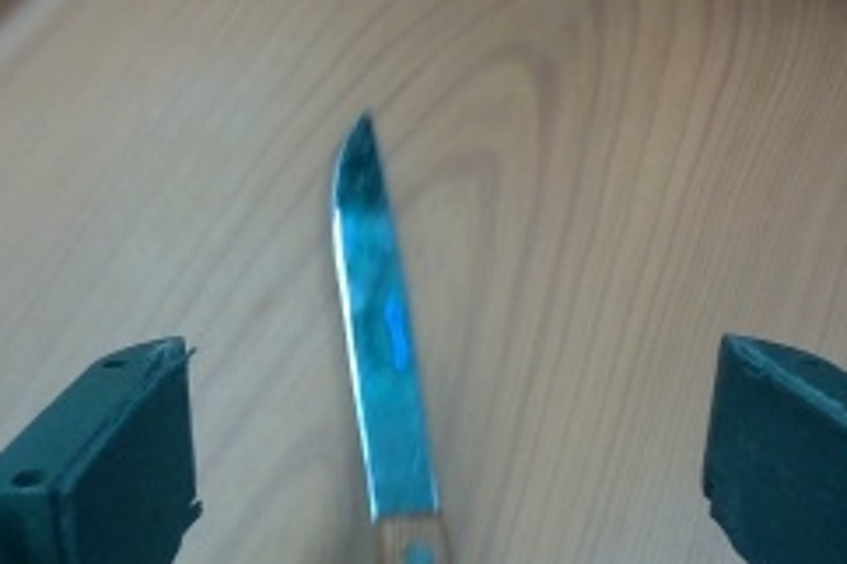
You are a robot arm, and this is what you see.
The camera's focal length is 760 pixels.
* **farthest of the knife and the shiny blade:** shiny blade
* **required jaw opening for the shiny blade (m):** 0.014
